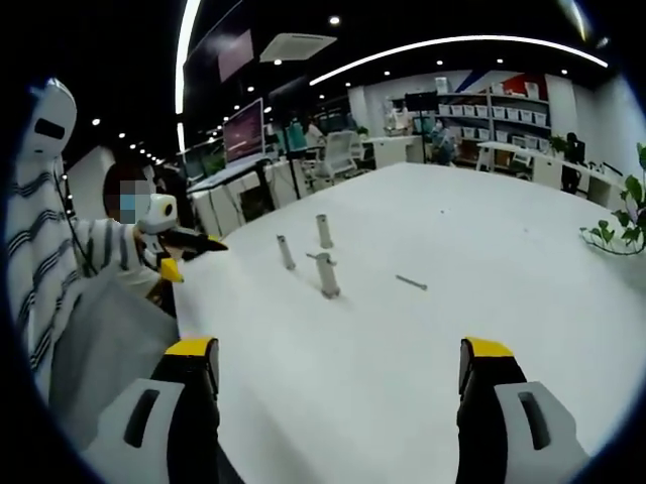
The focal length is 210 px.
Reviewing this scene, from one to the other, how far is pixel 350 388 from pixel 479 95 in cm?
550.3

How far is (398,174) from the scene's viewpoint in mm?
852

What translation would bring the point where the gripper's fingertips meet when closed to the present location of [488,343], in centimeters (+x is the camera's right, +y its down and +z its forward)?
(7.4, -1.3, -4.7)

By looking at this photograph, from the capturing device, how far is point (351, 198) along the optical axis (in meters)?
0.67

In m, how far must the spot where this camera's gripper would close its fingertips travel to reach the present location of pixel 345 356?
0.10

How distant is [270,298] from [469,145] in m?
5.34

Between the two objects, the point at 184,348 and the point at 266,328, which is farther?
the point at 266,328

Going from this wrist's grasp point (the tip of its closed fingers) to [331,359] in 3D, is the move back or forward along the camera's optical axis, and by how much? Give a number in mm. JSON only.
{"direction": "forward", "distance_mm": 85}

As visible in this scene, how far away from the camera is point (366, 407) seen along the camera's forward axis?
6.09 inches

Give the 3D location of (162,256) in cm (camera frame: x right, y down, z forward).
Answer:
(-25.6, 1.5, 24.4)

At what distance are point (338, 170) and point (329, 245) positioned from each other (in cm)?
227.2

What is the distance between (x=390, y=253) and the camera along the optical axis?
36.8 cm

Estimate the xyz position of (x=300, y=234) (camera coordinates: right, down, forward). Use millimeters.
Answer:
(-78, -29, 500)

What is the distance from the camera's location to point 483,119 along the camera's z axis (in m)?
3.21

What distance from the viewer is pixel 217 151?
179.35 inches

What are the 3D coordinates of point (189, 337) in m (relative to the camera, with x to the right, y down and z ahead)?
(-0.225, 0.142, 0.257)

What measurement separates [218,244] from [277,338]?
0.778ft

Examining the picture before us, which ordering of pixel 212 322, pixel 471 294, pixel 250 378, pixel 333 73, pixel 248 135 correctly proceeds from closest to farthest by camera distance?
1. pixel 250 378
2. pixel 471 294
3. pixel 212 322
4. pixel 248 135
5. pixel 333 73

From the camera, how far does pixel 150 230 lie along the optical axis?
26.6cm

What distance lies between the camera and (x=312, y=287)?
1.063 ft

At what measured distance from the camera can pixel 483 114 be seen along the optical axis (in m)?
3.14

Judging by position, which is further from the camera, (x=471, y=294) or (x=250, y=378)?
(x=471, y=294)

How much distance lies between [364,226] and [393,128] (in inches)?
183.71

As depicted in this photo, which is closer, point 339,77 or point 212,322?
point 212,322

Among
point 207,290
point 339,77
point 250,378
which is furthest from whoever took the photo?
point 339,77

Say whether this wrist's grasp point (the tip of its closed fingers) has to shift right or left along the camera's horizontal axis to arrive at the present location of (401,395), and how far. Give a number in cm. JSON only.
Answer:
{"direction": "right", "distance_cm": 6.0}

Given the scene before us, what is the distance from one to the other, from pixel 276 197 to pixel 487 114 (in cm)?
469.9
